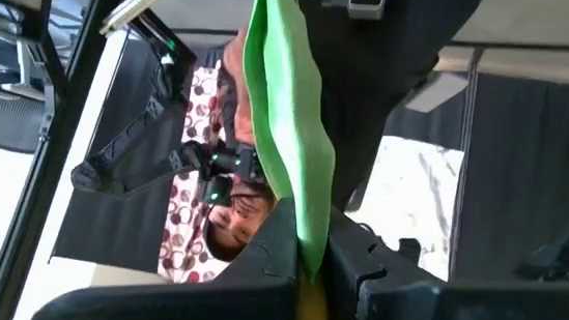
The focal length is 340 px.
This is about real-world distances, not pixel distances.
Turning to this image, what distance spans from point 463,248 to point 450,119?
77.8 cm

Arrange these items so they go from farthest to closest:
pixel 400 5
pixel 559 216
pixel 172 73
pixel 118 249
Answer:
pixel 118 249 → pixel 559 216 → pixel 172 73 → pixel 400 5

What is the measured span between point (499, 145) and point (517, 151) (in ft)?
0.362

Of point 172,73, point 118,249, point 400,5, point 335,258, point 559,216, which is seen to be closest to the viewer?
point 335,258

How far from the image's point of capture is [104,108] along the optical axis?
8.035 feet

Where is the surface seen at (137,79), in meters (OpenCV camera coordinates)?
(-1.101, -0.604, 2.479)

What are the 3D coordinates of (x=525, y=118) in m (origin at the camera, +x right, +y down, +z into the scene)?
(1.476, -0.254, 2.058)

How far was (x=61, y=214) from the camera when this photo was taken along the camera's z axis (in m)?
2.305

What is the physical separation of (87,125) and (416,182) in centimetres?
233.0

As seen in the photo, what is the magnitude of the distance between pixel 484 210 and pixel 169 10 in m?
2.030

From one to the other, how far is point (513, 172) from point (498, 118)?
13.37 inches

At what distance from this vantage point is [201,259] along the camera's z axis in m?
2.256

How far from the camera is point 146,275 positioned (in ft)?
7.611

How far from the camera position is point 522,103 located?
2072 mm

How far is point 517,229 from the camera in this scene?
1957mm

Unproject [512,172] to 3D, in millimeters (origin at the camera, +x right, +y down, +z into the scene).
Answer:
(1361, 74, 2014)

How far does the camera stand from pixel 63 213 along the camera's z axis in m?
2.304

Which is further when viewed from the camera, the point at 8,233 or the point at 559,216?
the point at 559,216

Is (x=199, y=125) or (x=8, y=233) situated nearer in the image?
(x=8, y=233)

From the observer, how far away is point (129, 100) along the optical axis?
96.51 inches

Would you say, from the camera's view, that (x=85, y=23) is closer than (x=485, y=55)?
Yes

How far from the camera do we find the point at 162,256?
2.287 meters

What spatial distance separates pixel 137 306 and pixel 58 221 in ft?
9.130
